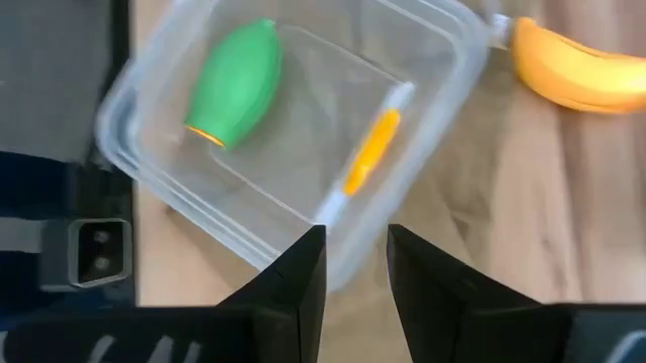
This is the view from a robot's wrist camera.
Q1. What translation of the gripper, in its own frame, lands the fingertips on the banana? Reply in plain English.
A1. Relative to the gripper's fingertips, the banana is positioned 14.6 cm to the right, 4.5 cm up and 10.9 cm forward.

